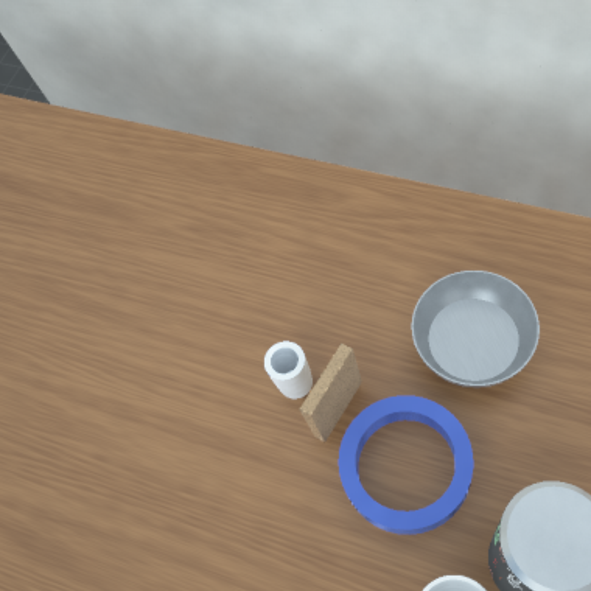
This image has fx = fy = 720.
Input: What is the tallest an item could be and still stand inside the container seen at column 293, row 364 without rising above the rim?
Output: 0.046m
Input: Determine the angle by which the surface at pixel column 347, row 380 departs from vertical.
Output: 0°
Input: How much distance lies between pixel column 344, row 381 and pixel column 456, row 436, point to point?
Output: 0.095m
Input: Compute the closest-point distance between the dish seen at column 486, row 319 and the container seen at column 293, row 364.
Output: 0.087m
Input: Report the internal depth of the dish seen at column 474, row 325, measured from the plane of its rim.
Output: 0.026m
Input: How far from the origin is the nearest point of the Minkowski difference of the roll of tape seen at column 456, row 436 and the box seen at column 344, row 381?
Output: 0.016m
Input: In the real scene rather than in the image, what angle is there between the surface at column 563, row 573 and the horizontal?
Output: 0°
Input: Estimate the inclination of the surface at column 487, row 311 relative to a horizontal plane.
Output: 1°
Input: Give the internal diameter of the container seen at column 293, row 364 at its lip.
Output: 0.022m
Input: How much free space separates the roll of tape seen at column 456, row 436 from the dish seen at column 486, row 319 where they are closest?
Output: 0.019m
